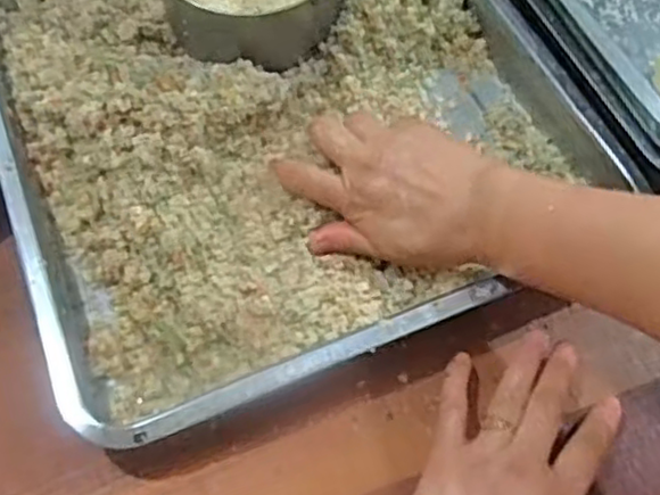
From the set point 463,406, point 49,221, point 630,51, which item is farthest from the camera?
point 630,51

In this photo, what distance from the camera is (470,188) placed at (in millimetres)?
455

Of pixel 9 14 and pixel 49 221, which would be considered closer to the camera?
pixel 49 221

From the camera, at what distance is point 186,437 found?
1.523 feet

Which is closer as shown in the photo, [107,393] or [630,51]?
[107,393]

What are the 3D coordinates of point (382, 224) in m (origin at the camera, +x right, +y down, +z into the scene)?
(0.033, -0.015, 0.487)

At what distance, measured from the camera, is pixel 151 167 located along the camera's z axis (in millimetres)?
501

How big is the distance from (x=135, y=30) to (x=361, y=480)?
353 millimetres

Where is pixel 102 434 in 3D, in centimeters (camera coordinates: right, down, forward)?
(-12.4, 10.1, 41.9)

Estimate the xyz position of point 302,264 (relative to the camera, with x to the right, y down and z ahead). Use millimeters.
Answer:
(-19, 10, 501)

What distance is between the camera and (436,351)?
0.49 m

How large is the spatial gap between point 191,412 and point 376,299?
130 millimetres

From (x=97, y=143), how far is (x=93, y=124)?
0.046 feet

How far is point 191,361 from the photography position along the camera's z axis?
476 mm

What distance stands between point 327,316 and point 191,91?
17.6cm

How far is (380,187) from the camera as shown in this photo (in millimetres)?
484

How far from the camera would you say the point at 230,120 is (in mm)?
518

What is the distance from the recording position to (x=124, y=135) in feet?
1.67

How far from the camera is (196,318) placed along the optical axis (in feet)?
1.55

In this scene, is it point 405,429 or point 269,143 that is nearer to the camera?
point 405,429

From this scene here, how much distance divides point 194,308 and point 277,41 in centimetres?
19.4

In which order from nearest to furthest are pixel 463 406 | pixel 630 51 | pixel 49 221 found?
pixel 463 406 → pixel 49 221 → pixel 630 51

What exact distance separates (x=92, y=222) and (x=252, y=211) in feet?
0.35
